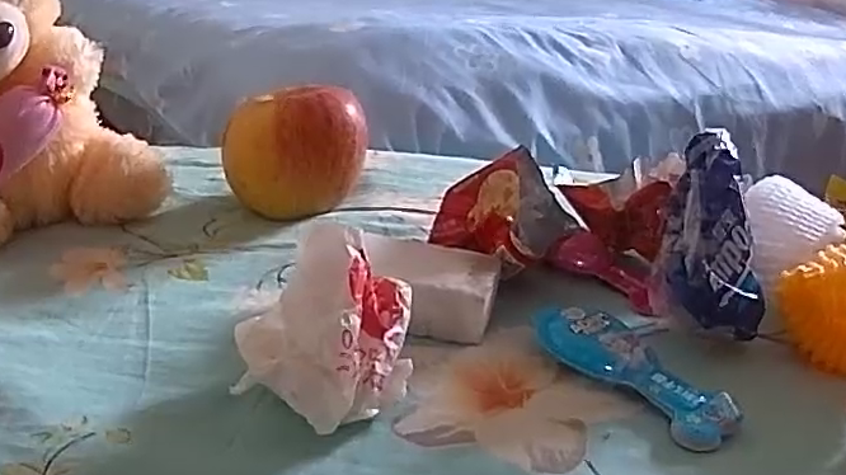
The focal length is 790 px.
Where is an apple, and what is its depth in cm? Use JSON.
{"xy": [296, 149], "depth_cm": 45.8}
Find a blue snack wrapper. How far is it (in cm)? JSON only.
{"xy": [715, 238], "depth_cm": 33.5}
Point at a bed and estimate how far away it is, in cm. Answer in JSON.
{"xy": [563, 53], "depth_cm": 72.4}
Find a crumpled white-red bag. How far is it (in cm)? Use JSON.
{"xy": [334, 333], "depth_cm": 28.5}
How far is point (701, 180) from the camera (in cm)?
34.8
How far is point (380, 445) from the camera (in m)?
0.295
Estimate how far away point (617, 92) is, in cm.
71.3
